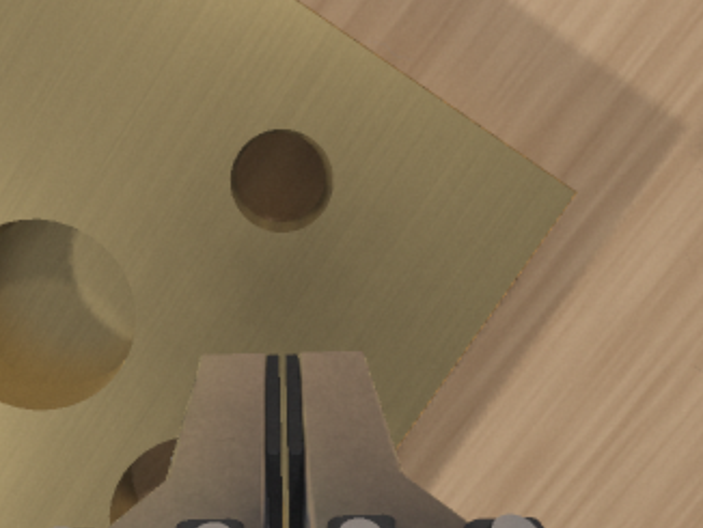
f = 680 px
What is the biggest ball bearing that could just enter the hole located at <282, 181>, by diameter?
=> 23mm
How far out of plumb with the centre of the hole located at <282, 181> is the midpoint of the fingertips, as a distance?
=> 31mm
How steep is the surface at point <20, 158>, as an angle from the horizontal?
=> 0°
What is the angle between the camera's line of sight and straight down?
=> 11°
